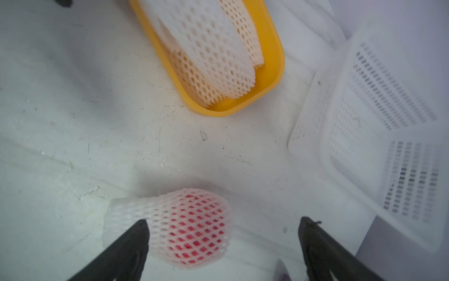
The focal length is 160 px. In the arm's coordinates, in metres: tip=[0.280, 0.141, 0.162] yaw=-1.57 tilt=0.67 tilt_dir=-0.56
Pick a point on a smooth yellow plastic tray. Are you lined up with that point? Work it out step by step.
Smooth yellow plastic tray: pixel (269, 73)
Going straight down, the gripper lands at: (187, 187)
Error right in the image ≈ 0.113 m
Error up in the image ≈ 0.153 m
Image right, in the arm's axes = (cos(yaw), sin(yaw)) = (cos(-1.57), sin(-1.57)) = (0.001, -1.000)
Image up, in the arm's axes = (-sin(yaw), cos(yaw)) = (1.000, 0.001)
Move = error right · image right + error up · image up = 0.113 · (0.001, -1.000) + 0.153 · (1.000, 0.001) = (0.153, -0.113) m
Goal = tip + move = (0.280, 0.141) + (0.153, -0.113) = (0.433, 0.028) m
Length of the move = √(0.153² + (-0.113)²) = 0.190 m
Lined up (within 0.02 m)? 0.190 ≥ 0.02, so no
